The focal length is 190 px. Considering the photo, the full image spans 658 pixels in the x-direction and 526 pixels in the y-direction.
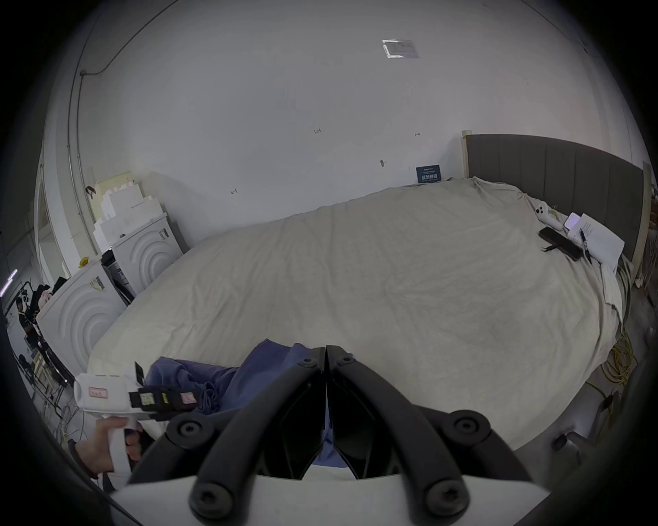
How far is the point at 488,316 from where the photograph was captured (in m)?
0.250

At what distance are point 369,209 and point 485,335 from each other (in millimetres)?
703

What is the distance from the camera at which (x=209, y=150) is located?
1009 mm

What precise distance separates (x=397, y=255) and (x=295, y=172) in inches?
36.46

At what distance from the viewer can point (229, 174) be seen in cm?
110.5

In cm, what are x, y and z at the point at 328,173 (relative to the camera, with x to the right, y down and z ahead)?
(-0.2, -55.4, 111.7)

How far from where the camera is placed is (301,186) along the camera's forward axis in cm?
115.7

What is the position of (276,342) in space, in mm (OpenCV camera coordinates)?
(-97, 145, 333)

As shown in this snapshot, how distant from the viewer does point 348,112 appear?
92.8 cm

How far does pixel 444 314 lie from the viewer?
0.291m

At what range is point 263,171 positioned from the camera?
110.8cm

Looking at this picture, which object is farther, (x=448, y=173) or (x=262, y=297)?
(x=448, y=173)

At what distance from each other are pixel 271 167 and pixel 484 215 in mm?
1151

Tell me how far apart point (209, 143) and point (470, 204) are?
152.1 centimetres

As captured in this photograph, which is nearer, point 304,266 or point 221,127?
point 304,266

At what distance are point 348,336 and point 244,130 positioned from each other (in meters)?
1.284

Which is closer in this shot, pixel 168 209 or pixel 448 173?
pixel 448 173

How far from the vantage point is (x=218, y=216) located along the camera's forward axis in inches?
49.36

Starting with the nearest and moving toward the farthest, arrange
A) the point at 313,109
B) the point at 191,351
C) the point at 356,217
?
the point at 191,351, the point at 356,217, the point at 313,109

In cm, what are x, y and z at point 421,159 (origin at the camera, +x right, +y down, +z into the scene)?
(58.8, -66.8, 104.8)

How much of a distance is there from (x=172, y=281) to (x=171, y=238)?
683 mm

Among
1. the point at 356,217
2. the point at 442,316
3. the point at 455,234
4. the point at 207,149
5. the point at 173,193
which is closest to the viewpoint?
the point at 442,316

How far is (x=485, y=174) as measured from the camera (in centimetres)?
79.5
